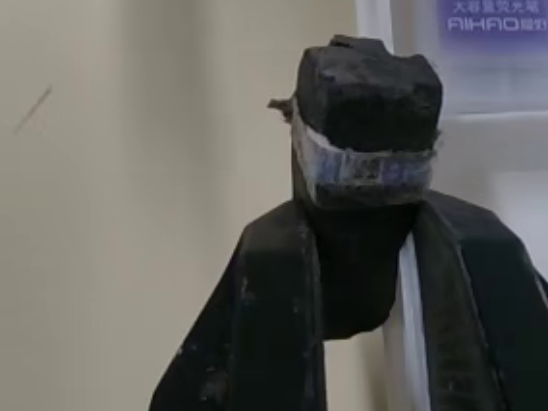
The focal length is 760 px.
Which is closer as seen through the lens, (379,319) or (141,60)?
(379,319)

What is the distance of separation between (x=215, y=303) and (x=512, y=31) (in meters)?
0.068

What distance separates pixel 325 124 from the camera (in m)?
0.081

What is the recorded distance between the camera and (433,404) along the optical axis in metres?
0.087

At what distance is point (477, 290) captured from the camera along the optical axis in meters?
0.073

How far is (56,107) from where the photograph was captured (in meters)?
0.194

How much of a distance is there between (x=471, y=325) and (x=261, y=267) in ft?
0.071

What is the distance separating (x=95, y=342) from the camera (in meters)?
0.166

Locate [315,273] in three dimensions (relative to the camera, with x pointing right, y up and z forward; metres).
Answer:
(0.004, -0.007, 0.080)

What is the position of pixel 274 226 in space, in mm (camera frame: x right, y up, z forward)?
(0, -2, 87)

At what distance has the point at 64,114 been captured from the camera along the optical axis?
7.55 inches

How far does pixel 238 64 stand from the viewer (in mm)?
185

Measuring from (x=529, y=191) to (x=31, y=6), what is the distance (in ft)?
0.477

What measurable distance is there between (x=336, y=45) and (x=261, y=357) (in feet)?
0.130

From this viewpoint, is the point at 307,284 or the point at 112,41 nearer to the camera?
the point at 307,284

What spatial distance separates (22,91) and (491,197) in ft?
0.417

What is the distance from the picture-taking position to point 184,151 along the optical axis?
0.589 feet

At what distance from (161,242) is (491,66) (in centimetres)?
8.7

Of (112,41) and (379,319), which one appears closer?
(379,319)

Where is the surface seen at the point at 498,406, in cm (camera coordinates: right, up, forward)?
(1.9, -1.7, 6.5)

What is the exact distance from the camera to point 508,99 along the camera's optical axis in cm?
11.5
